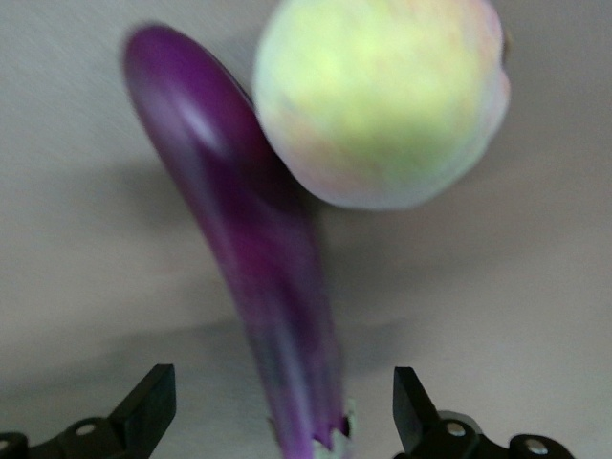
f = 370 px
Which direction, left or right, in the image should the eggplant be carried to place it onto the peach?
Right.

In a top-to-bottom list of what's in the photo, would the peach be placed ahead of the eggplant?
Yes.

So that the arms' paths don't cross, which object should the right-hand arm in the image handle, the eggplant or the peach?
The peach.

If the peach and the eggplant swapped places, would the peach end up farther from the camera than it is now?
Yes.

